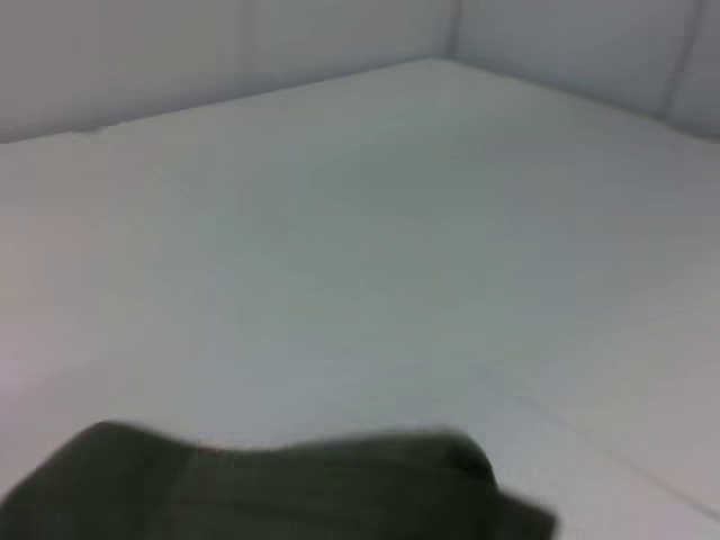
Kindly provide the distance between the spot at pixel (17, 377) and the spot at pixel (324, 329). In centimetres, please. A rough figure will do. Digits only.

19

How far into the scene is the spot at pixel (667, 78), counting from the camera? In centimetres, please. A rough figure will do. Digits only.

87

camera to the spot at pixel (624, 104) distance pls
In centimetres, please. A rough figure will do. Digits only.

92

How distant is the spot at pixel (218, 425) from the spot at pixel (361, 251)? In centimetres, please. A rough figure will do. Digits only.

22

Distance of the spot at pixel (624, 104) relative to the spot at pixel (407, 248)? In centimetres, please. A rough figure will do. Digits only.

52

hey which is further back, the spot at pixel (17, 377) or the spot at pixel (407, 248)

spot at pixel (407, 248)

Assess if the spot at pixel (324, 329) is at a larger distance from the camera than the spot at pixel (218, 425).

Yes

